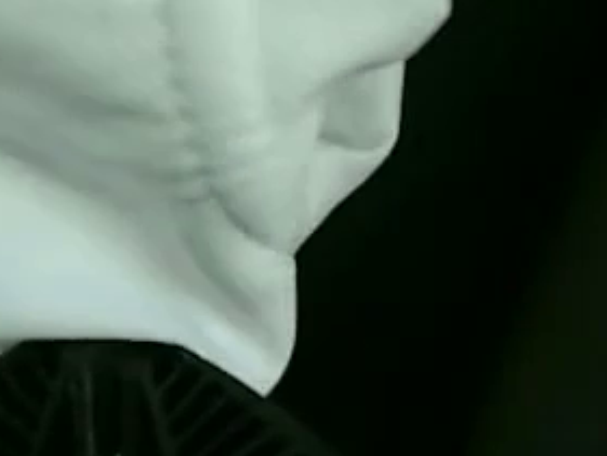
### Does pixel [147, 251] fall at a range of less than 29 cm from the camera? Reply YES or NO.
YES.

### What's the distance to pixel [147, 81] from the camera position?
Approximately 12.9 cm.

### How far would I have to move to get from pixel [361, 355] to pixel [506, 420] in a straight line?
Approximately 2.3 cm.

